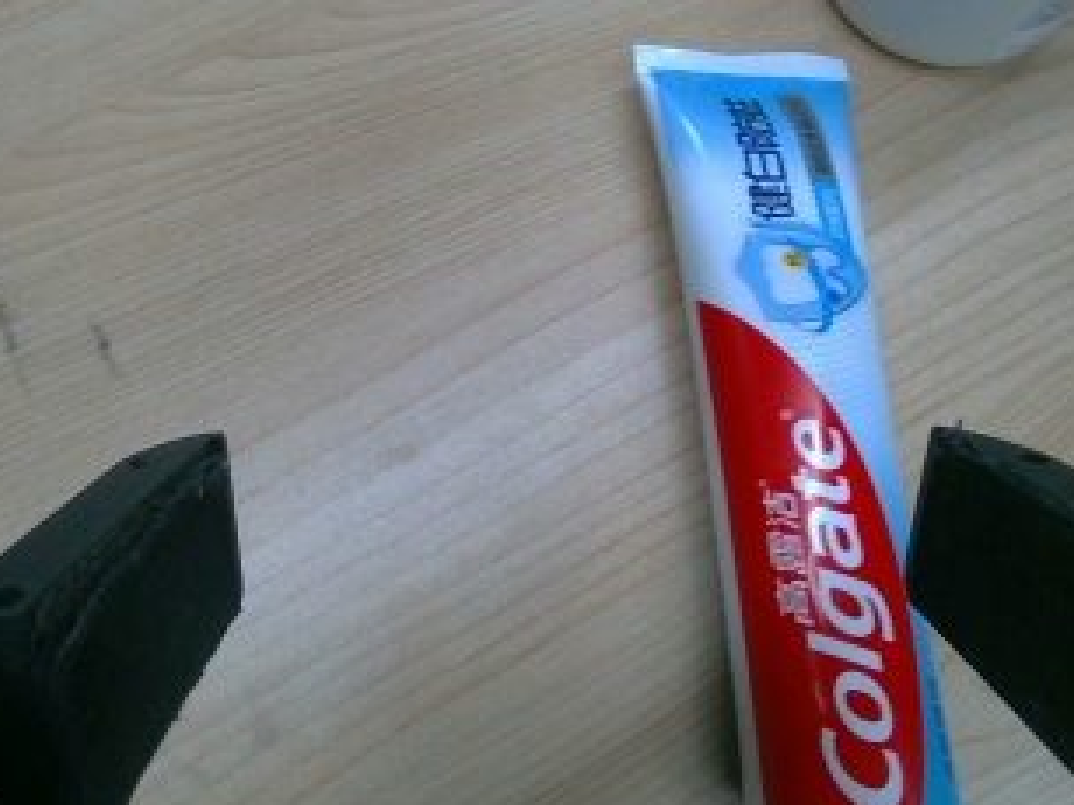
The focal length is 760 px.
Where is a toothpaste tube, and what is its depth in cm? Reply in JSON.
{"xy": [844, 761], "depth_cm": 13.5}
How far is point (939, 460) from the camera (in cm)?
8.9
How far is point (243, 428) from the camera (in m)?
0.184
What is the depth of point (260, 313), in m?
0.192
